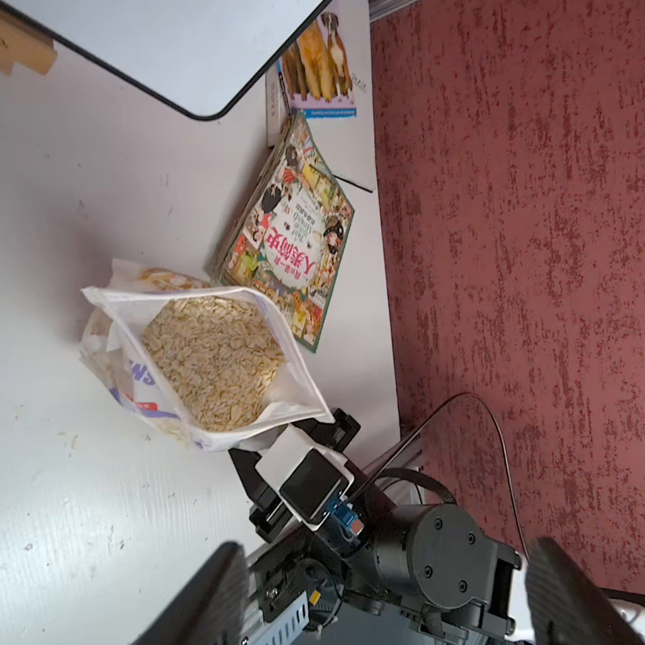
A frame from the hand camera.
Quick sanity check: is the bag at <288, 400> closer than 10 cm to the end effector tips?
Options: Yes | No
No
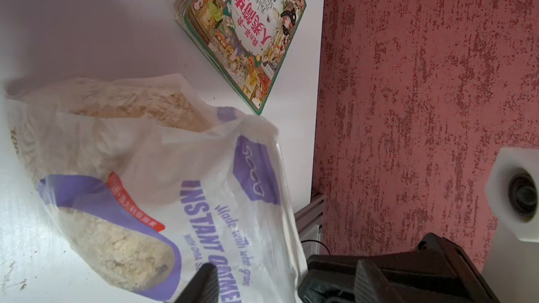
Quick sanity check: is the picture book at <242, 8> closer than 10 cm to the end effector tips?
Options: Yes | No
No
